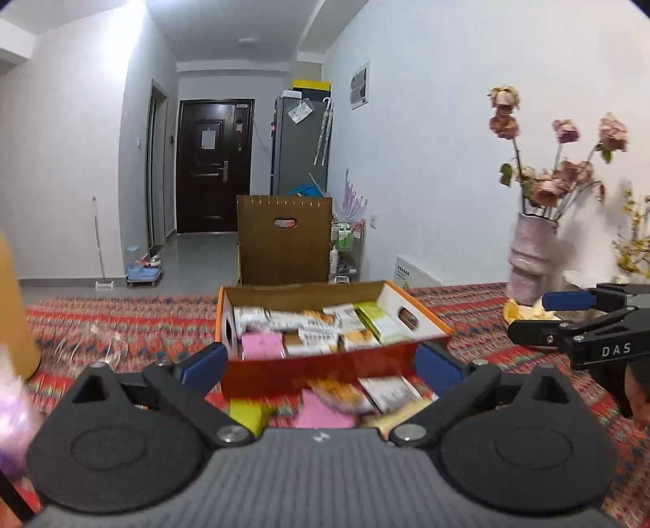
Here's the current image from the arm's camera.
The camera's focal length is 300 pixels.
Determine whether the surface at 261,305 is positioned farther from the camera than the surface at 408,66.
(A) Yes
(B) No
Answer:
B
Where along the depth axis is the surface at 73,151, counting from the camera?
(A) 0.84 meters
(B) 1.85 meters
Answer:
B
Any idea how far the surface at 571,238 is from the surface at 261,305?
(A) 0.41 meters
(B) 0.83 meters
Answer:
B
